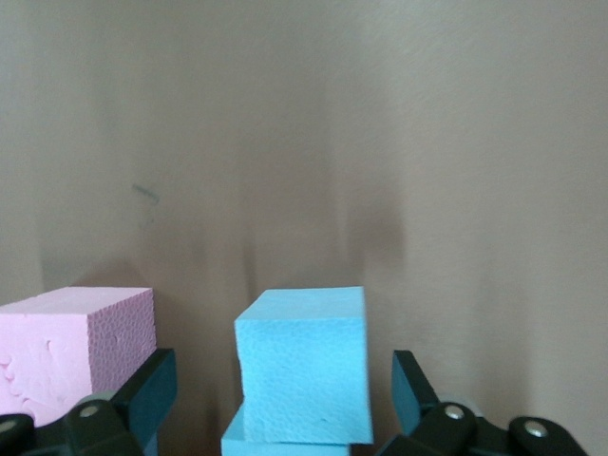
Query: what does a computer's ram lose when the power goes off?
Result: the data stored in it
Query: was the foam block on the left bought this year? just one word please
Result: unknown
Query: Please estimate how far the light blue block at x=304, y=367 lies from point x=504, y=173. (in centimeters) No need to be exact.
Result: 15cm
Query: Does the gap between the lens and point x=148, y=65 exceed 29cm?
Result: no
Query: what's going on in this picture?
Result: a dark two-fingered gripper is open in front of some pink and light blue foam blocks, with a plain beige-grey surface behind them.
Query: Tell me the distance from the camera to point x=521, y=59. (in centimeters) No need to be exact.
Result: 20cm
Query: The light blue block at x=304, y=367 or point x=504, y=173: which one is nearer the camera?
Result: the light blue block at x=304, y=367
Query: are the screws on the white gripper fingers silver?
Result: the screws do look silver, but the gripper fingers are black, not white.
